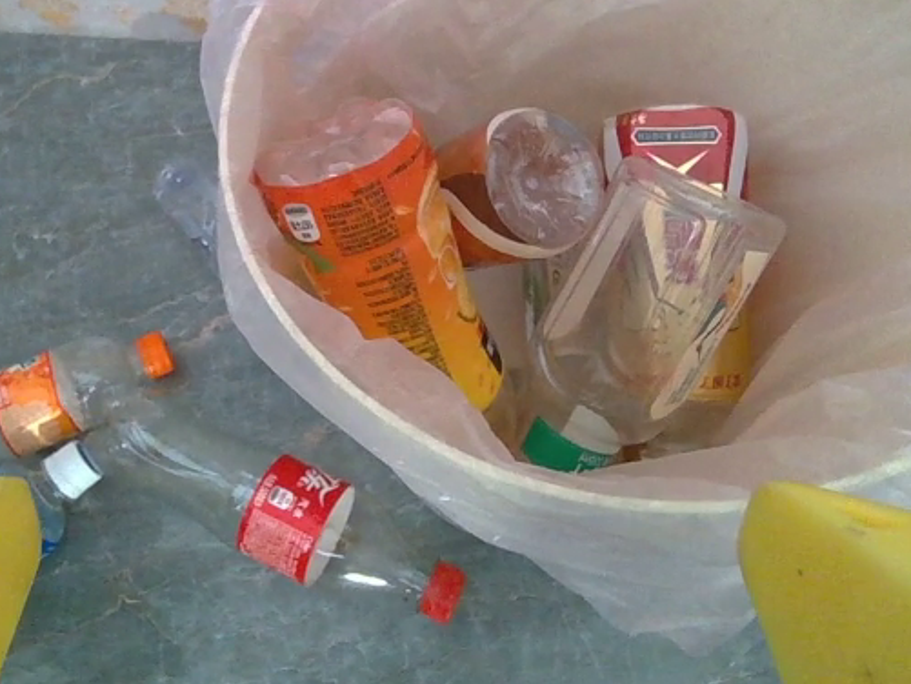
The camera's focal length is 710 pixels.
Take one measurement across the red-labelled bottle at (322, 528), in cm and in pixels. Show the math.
True size ≈ 26.0 cm
Endpoints: (79, 441), (464, 580)
Size in the image = √((464 - 79)² + (580 - 441)²) = 409 px
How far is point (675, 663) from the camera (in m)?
0.401
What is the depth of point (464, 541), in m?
0.440
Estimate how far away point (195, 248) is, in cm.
55.6
